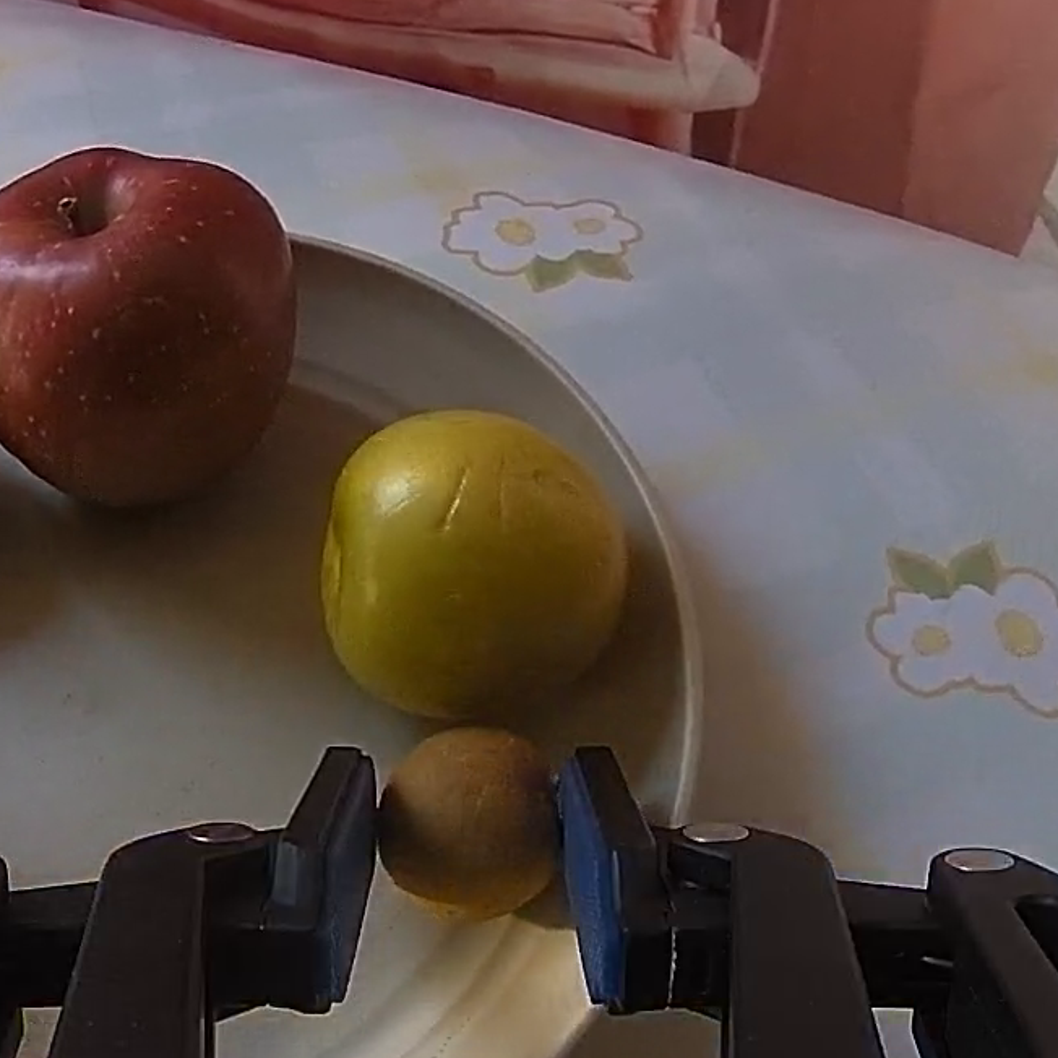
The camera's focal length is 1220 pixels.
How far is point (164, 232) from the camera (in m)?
0.185
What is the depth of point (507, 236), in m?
0.282
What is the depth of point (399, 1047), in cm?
15.8
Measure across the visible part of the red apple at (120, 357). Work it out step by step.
Real size: about 6.1 cm
Opposite edges: (120, 150), (120, 505)
Apparent size = 505 - 150 = 355 px
